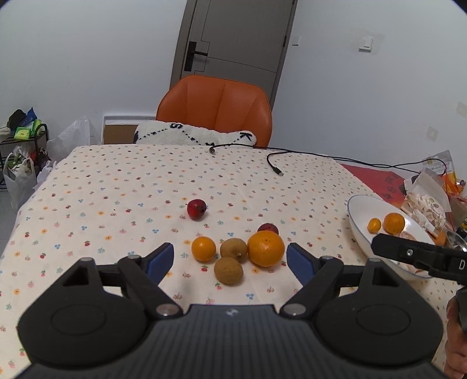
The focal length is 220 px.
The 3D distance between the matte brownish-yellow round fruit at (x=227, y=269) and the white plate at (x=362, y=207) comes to 28 cm.
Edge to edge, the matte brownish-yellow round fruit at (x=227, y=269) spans 3 cm.
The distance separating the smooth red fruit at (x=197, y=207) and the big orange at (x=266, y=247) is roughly 10 cm.
